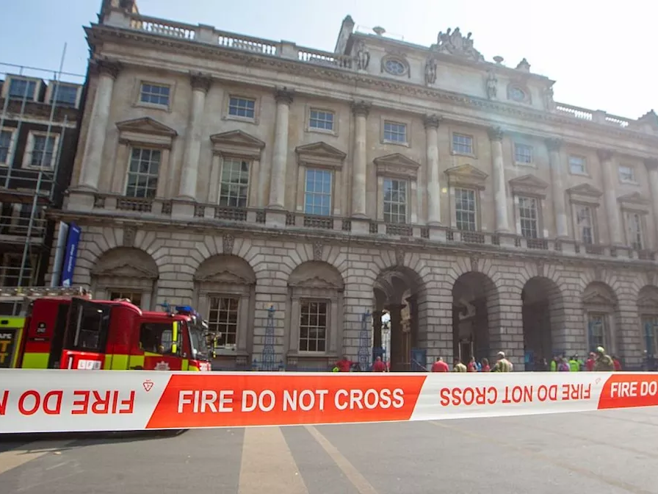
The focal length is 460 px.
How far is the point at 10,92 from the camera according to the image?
2545cm

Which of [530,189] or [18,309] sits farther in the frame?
[530,189]

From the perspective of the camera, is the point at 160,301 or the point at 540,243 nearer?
the point at 160,301

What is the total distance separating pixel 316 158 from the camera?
76.1 feet

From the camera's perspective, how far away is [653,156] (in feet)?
91.4

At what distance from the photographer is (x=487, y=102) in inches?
1000

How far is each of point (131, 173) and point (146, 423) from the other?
1865 centimetres

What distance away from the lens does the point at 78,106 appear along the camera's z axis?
25.4 m

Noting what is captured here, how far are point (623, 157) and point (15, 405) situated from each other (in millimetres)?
32387

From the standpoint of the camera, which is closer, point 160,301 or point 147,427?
point 147,427

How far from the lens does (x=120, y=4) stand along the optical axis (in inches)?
970

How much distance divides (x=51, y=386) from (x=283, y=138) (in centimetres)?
1867

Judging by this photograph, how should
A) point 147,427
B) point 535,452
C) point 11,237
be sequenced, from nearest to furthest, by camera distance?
point 147,427 → point 535,452 → point 11,237

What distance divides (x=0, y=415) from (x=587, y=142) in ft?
98.8

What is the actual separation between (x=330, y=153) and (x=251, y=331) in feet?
30.9

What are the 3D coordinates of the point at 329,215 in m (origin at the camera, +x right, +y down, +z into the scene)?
(0.09, -1.49, 22.22)

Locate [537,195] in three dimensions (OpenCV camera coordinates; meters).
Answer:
(11.95, -2.96, 25.25)

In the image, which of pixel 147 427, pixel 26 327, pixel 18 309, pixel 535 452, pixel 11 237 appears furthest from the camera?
pixel 11 237

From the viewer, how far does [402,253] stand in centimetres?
2193

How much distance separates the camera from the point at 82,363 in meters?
10.5

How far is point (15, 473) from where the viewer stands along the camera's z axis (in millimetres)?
6258

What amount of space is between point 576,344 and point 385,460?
20.5 metres

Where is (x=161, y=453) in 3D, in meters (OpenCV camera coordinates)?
(-2.56, 3.20, 7.55)
